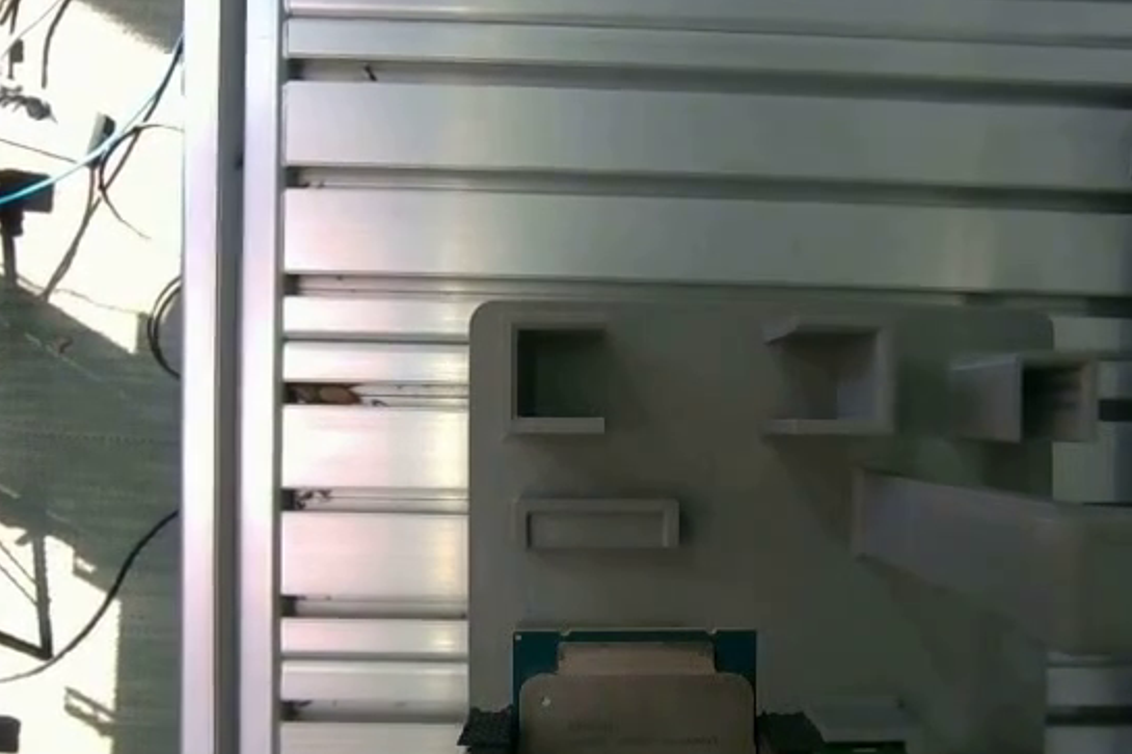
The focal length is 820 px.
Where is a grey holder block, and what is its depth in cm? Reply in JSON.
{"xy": [1093, 580], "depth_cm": 16.5}
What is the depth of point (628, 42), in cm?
30.1
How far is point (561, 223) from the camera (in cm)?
30.2
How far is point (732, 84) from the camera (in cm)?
30.3
